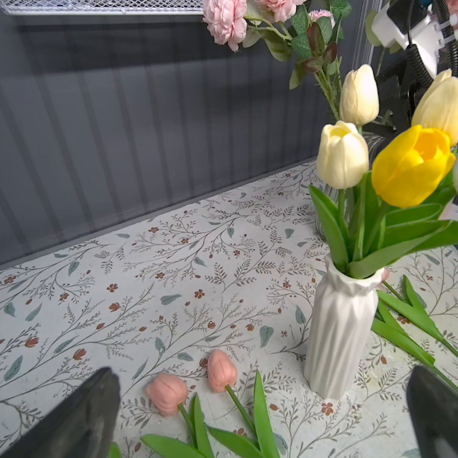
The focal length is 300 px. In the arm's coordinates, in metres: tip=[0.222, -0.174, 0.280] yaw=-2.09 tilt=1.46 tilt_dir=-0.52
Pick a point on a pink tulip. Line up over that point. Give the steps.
Pink tulip: pixel (167, 392)
Spot straight below the gripper: below the picture
Offset right in the picture ~ -0.102 m
Offset up in the picture ~ 0.119 m
Picture right, in the arm's axes = (cos(yaw), sin(yaw)) = (cos(-2.09), sin(-2.09)) = (-0.496, -0.868)
Picture up, in the arm's axes = (-sin(yaw), cos(yaw)) = (0.868, -0.496)
Move = offset right * picture right + offset up * picture up = -0.102 * (-0.496, -0.868) + 0.119 * (0.868, -0.496) = (0.154, 0.030) m
Target = tip + move = (0.222, -0.174) + (0.154, 0.030) = (0.376, -0.144) m
Length of the move = sqrt(0.154**2 + 0.030**2) = 0.157 m
Lined up already (within 0.02 m)? 0.157 >= 0.02, so no
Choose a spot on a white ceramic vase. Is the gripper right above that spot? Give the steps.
White ceramic vase: pixel (346, 296)
Spot straight below the gripper: below the picture
Offset right in the picture ~ 0.077 m
Offset up in the picture ~ 0.134 m
Picture right, in the arm's axes = (cos(yaw), sin(yaw)) = (cos(-2.09), sin(-2.09)) = (-0.496, -0.868)
Picture up, in the arm's axes = (-sin(yaw), cos(yaw)) = (0.868, -0.496)
Move = offset right * picture right + offset up * picture up = 0.077 * (-0.496, -0.868) + 0.134 * (0.868, -0.496) = (0.078, -0.133) m
Target = tip + move = (0.222, -0.174) + (0.078, -0.133) = (0.300, -0.307) m
Length of the move = sqrt(0.078**2 + (-0.133)**2) = 0.154 m
Lined up (within 0.02 m)? 0.154 >= 0.02, so no
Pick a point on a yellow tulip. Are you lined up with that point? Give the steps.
Yellow tulip: pixel (414, 163)
Spot straight below the gripper: below the picture
Offset right in the picture ~ 0.075 m
Offset up in the picture ~ 0.082 m
Picture right, in the arm's axes = (cos(yaw), sin(yaw)) = (cos(-2.09), sin(-2.09)) = (-0.496, -0.868)
Picture up, in the arm's axes = (-sin(yaw), cos(yaw)) = (0.868, -0.496)
Move = offset right * picture right + offset up * picture up = 0.075 * (-0.496, -0.868) + 0.082 * (0.868, -0.496) = (0.034, -0.106) m
Target = tip + move = (0.222, -0.174) + (0.034, -0.106) = (0.256, -0.280) m
Length of the move = sqrt(0.034**2 + (-0.106)**2) = 0.111 m
Lined up (within 0.02 m)? 0.111 >= 0.02, so no
